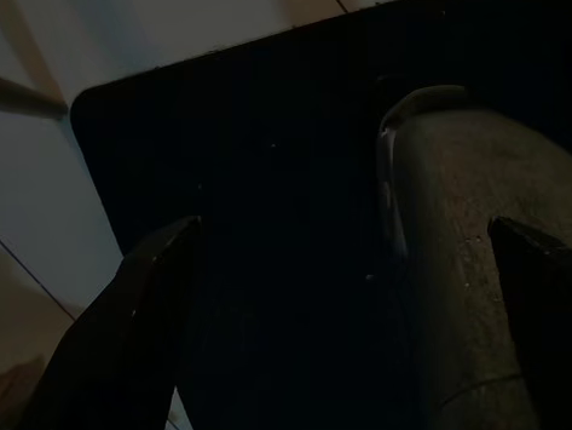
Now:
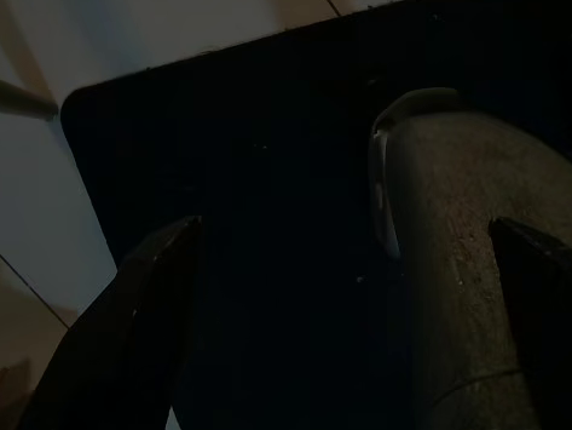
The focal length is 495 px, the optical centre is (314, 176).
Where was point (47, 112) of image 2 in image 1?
[57, 112]
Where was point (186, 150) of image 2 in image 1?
[195, 149]
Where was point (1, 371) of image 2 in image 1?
[15, 368]
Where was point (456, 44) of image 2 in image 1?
[465, 40]
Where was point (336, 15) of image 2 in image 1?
[344, 11]
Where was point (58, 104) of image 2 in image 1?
[68, 104]
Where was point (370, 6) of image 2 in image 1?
[378, 3]
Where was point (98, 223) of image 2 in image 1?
[108, 222]
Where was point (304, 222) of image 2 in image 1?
[312, 220]
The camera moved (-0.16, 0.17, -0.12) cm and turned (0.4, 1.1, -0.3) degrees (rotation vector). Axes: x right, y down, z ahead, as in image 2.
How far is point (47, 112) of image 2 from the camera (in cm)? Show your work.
Same point in image 1: (57, 112)
Lens distortion: small
Corrected for the turn = (57, 112) rotated by (-0.4, -1.1, 0.3) degrees = (45, 113)
Parallax in x = 45 − 47 = -2 px, too small to triangulate
Depth ≈ 55.7 cm
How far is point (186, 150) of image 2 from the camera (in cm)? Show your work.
Same point in image 1: (195, 149)
Lens distortion: small
Corrected for the turn = (195, 149) rotated by (-0.4, -1.1, 0.3) degrees = (185, 152)
Parallax in y = 152 − 150 = 2 px, too small to triangulate
Depth ≈ 56.6 cm
